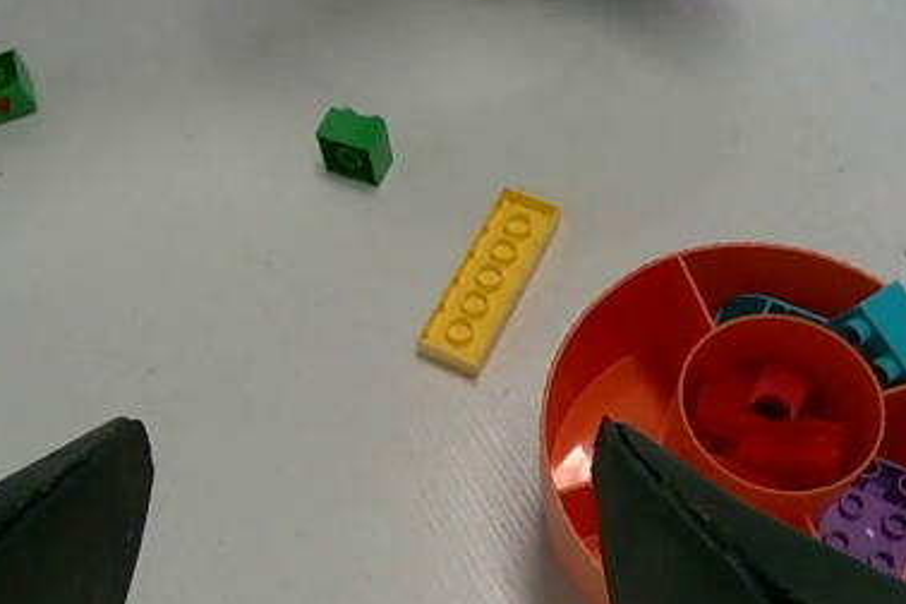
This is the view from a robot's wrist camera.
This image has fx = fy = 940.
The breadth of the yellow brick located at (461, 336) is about 3.2 cm.
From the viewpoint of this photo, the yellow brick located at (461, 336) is 44.0 cm away.
